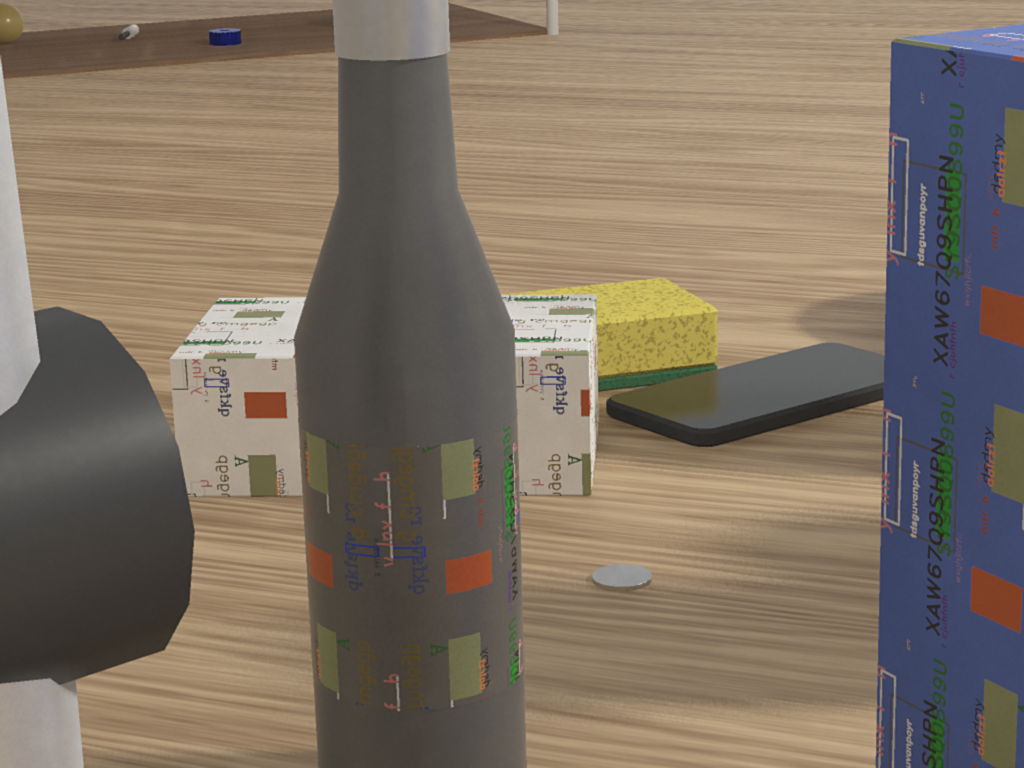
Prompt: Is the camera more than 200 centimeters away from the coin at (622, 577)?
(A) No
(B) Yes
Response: (A)

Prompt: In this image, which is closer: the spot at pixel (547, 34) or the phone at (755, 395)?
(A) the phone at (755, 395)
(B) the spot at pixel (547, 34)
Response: (A)

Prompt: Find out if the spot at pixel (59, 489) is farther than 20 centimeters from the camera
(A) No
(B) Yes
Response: (B)

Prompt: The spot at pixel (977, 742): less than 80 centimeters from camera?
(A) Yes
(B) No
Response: (A)

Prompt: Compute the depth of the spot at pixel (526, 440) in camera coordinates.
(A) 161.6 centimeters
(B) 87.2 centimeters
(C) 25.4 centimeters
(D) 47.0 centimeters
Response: (B)

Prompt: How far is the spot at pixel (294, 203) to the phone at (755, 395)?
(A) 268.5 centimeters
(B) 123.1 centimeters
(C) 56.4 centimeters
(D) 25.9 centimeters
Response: (C)

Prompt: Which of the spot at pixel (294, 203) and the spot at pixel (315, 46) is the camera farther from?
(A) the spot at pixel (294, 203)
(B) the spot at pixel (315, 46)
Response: (B)

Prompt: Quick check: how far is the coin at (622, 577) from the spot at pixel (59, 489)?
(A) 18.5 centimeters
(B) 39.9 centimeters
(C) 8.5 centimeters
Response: (B)

